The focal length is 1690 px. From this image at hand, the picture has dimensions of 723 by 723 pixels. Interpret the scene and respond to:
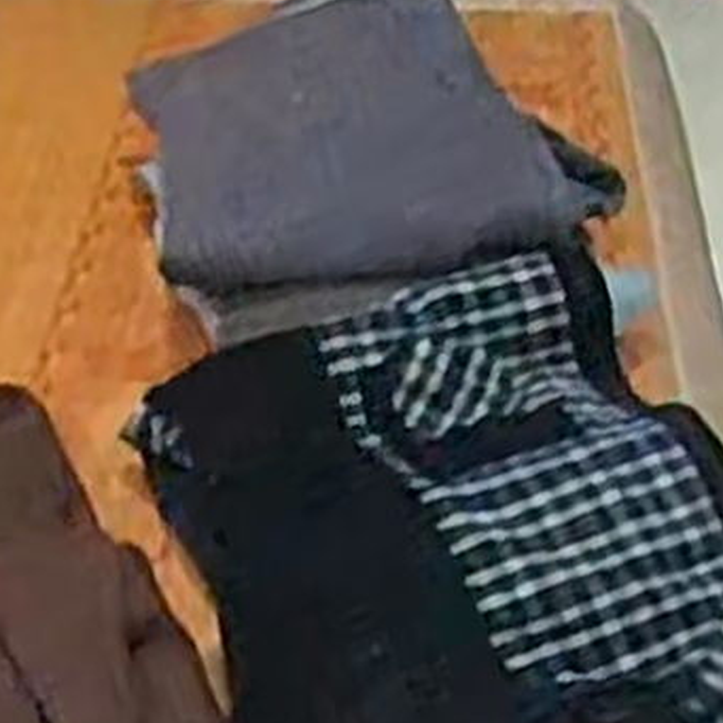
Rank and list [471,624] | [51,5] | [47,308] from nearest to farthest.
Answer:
[471,624] < [47,308] < [51,5]

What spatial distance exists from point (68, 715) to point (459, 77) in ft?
1.68

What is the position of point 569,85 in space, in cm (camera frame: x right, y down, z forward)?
(18.0, -23.9, 145.2)

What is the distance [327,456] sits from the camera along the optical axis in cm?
97.1

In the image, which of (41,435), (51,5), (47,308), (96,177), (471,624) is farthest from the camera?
(51,5)

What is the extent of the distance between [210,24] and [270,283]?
1.520 ft

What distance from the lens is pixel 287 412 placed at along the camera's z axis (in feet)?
3.25

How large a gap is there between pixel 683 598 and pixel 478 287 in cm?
23.0

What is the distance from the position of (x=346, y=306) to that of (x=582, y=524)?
204 millimetres

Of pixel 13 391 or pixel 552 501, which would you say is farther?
pixel 13 391

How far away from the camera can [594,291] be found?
1.04m

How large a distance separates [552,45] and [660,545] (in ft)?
2.28

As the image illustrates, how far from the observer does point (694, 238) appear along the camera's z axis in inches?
50.61

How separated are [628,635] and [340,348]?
0.797 feet

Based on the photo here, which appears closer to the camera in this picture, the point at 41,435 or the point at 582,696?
the point at 582,696

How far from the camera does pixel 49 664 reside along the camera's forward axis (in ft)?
2.74

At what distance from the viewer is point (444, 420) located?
38.61 inches

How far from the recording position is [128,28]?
1453 mm

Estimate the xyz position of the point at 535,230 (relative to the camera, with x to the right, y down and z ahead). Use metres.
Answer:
(0.105, -0.079, 1.016)

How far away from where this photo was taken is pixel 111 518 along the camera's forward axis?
1.03 meters

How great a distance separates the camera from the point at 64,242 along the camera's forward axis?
4.108ft

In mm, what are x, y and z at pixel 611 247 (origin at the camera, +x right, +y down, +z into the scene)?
(184, -84, 1236)

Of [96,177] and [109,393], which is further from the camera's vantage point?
[96,177]
